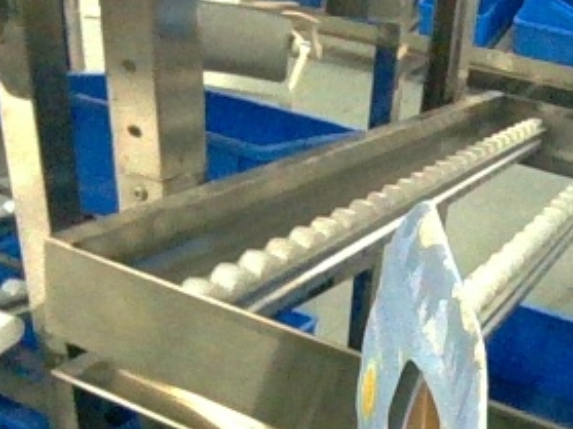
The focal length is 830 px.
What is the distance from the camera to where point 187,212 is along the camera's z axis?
2.165 feet

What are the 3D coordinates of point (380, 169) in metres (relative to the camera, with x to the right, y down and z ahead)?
(0.106, -0.049, 0.919)

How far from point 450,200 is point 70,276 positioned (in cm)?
49.5

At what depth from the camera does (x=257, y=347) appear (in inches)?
19.80

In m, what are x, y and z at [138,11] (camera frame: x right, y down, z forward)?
(-0.098, -0.136, 0.598)

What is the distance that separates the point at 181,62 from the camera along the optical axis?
638 mm

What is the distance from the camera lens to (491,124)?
1146 mm

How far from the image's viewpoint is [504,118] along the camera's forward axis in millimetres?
1187

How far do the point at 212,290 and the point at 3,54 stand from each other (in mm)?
233

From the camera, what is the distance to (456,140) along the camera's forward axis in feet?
3.487

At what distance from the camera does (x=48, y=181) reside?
0.683 meters

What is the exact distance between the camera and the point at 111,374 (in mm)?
596

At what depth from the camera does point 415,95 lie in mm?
1335

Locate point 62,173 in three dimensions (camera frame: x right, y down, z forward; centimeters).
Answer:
(-17.7, -3.0, 69.4)
